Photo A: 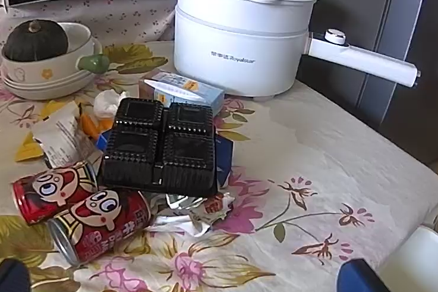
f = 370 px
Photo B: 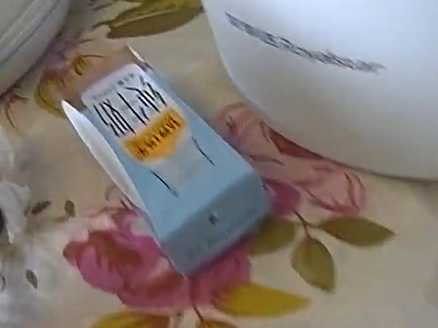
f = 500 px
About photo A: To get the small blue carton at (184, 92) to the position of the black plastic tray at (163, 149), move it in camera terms 0.02 m left, 0.08 m down and 0.16 m back.
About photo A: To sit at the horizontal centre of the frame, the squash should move right.
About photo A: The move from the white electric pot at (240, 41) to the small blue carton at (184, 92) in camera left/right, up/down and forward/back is 0.08 m left, 0.07 m down and 0.01 m forward.
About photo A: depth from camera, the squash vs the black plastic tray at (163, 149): farther
